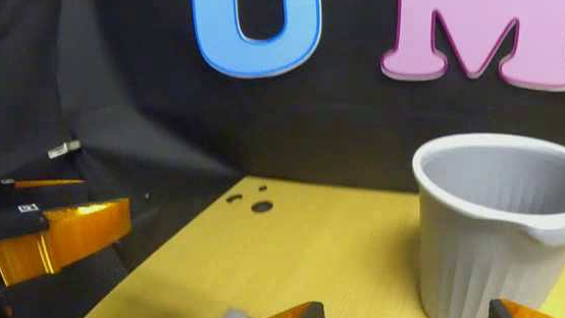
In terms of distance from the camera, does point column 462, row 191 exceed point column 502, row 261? Yes.
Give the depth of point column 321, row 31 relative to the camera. 0.569 meters.
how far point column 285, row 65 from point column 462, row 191 0.438 meters.
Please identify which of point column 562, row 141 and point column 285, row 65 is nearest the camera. Point column 562, row 141.
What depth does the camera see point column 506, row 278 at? 0.230 meters.
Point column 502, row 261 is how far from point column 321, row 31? 0.524 meters.
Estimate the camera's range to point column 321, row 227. 0.647 meters.
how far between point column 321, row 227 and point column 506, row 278 0.435 meters.
